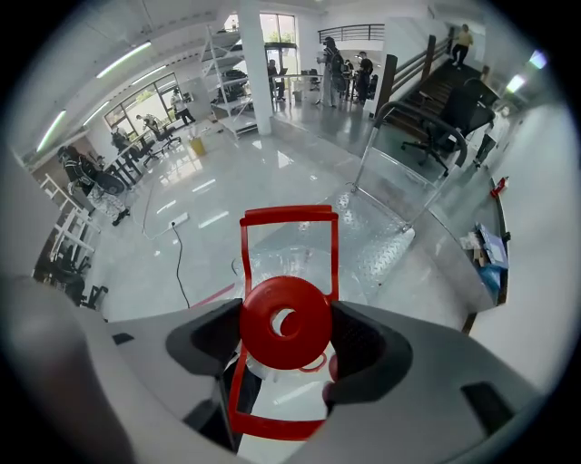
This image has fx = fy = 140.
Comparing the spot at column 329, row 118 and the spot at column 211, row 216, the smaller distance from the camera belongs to the spot at column 211, row 216.
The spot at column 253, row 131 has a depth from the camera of 222 centimeters.
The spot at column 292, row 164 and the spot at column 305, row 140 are 41 centimeters apart.
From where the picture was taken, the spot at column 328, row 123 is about 162 centimeters away.
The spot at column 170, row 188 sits 151 centimeters from the camera.
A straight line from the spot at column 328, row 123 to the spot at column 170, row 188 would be 241 centimeters long.
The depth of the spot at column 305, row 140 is 153 centimeters.
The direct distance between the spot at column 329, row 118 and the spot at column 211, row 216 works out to 229 centimeters.
